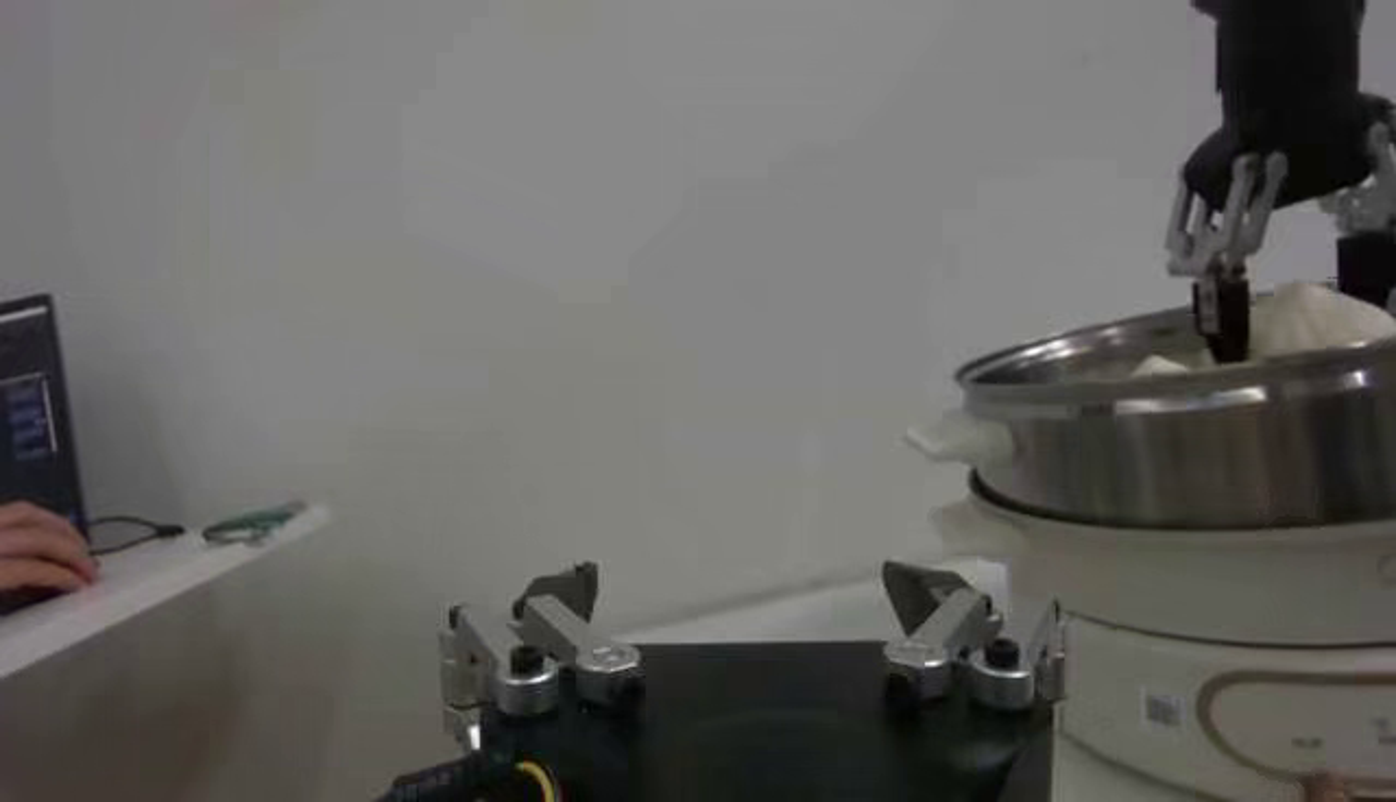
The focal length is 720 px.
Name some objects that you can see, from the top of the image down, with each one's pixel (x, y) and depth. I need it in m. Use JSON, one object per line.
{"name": "stainless steel steamer pot", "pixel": [1063, 428], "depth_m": 0.348}
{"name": "black laptop", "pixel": [38, 460], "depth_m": 0.689}
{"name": "white electric cooker", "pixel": [1216, 548], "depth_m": 0.309}

